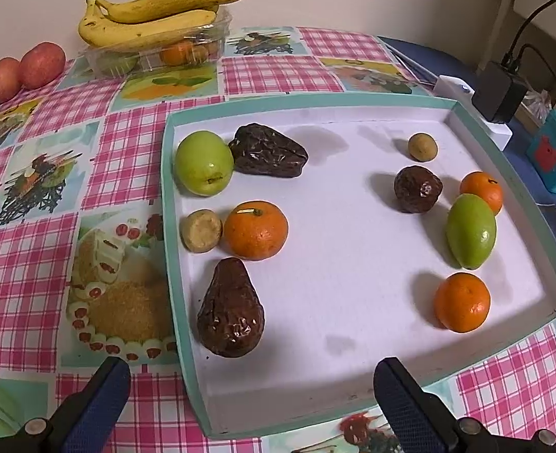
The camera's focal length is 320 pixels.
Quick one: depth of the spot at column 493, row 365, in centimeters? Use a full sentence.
The spot at column 493, row 365 appears at a camera distance of 15.9 centimeters.
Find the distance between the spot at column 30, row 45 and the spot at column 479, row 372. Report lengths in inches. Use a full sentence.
The distance of the spot at column 30, row 45 from the spot at column 479, row 372 is about 28.7 inches.
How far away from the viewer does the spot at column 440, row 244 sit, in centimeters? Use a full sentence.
The camera sees the spot at column 440, row 244 at a depth of 20.8 centimeters.
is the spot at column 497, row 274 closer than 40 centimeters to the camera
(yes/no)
yes
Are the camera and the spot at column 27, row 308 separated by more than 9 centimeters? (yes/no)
yes
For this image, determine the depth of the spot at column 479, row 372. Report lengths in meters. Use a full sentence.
The camera is separated from the spot at column 479, row 372 by 0.157 meters.
